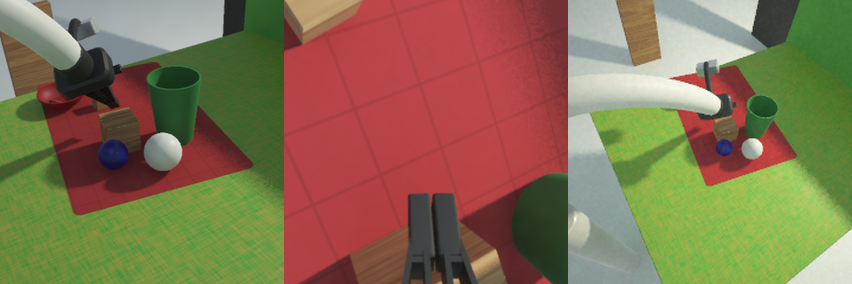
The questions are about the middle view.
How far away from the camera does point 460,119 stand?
6.69 inches

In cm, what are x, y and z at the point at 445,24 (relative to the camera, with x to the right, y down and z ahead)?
(1.0, -5.9, 16.1)

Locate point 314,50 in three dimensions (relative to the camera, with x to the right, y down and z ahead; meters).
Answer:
(-0.050, -0.041, 0.140)

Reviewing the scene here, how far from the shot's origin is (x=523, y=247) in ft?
0.591

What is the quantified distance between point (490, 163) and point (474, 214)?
0.030m

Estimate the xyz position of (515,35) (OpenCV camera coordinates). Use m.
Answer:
(0.049, -0.058, 0.176)

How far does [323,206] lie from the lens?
149 millimetres

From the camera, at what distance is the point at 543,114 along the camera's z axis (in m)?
0.190

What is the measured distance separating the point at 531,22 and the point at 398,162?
0.347 feet

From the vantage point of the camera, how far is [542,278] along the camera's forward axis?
0.670ft

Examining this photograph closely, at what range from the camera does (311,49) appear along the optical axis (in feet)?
0.456

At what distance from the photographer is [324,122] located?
14.5 centimetres

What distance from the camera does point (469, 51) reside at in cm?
16.7

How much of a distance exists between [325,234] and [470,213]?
0.257 ft

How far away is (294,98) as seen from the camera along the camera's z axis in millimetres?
139
